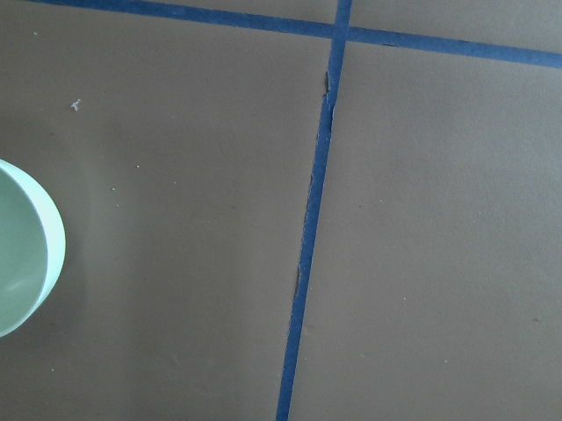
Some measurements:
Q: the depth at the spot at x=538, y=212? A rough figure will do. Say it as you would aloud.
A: thirty centimetres
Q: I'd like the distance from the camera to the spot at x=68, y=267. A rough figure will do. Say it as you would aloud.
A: thirty-three centimetres
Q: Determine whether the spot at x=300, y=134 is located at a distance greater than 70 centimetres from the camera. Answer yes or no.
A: no
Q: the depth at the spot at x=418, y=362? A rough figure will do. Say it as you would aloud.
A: thirty-two centimetres
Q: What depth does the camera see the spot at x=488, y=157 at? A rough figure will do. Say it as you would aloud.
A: thirty centimetres
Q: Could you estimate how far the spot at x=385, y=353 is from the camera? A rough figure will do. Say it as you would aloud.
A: thirty-two centimetres
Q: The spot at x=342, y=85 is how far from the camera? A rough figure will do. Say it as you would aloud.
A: thirty centimetres
